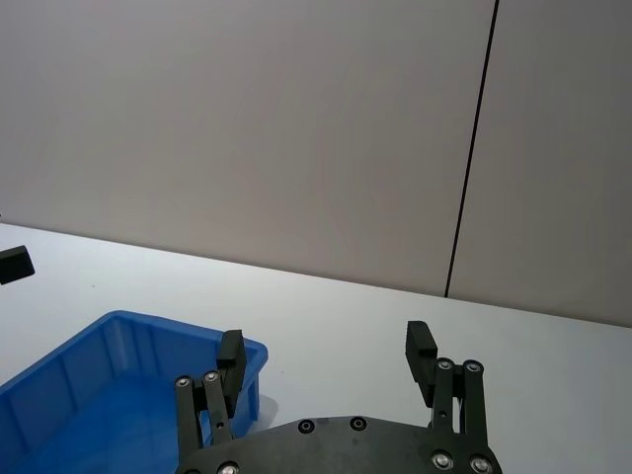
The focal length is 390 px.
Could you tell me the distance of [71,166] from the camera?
2.240 feet

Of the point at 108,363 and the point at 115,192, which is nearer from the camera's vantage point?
the point at 108,363

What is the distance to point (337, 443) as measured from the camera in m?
0.098

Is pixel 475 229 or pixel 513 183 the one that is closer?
pixel 513 183

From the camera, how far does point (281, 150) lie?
566 mm

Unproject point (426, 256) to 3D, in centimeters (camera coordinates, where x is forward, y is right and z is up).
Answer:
(56.2, 16.1, -2.7)

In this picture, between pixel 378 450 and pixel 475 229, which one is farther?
pixel 475 229

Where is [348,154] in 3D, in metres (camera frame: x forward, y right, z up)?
(0.539, 0.047, 0.115)

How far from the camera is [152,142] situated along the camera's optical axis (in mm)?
621

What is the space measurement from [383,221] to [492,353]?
22.0 cm

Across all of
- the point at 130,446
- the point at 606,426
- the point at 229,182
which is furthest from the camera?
the point at 229,182

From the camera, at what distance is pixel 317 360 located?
1.456 feet

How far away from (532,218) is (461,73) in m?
0.205

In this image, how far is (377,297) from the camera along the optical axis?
566mm

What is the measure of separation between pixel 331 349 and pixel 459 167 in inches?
11.13

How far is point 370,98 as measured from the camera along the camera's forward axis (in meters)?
0.504

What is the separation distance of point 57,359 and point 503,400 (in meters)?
0.425

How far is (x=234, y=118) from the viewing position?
56.9 centimetres

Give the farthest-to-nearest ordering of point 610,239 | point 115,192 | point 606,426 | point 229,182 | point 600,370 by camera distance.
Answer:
point 115,192 > point 229,182 > point 610,239 > point 600,370 > point 606,426

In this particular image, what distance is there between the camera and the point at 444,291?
574 mm

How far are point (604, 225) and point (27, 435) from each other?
0.639 meters

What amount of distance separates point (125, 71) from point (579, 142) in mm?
629

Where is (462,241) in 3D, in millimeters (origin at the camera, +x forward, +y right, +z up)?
(538, 205, -6)
